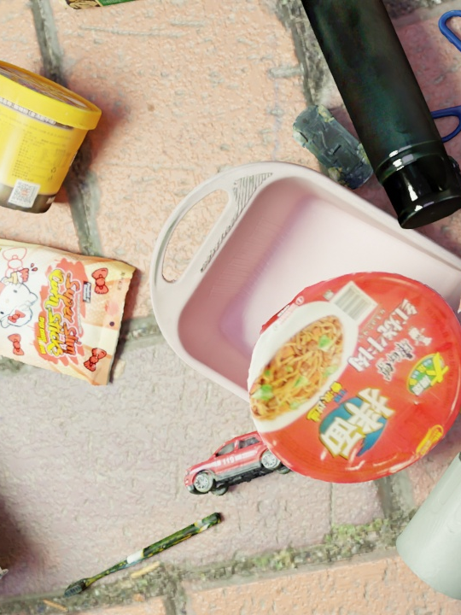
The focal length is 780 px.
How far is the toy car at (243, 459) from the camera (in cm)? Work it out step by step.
Edge pixels: (184, 483), (273, 453)
Actual size ≈ 9.1 cm
Size in the image = √((273 - 184)² + (483 - 453)²) = 94 px
Depth = focal length × actual size / size in the image = 780 × 9.1 / 94 = 75.5 cm
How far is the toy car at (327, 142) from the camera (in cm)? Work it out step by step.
Edge pixels: (301, 111), (365, 182)
Actual size ≈ 9.0 cm
Size in the image = √((365 - 301)² + (182 - 111)²) = 96 px
Depth = focal length × actual size / size in the image = 780 × 9.0 / 96 = 73.1 cm
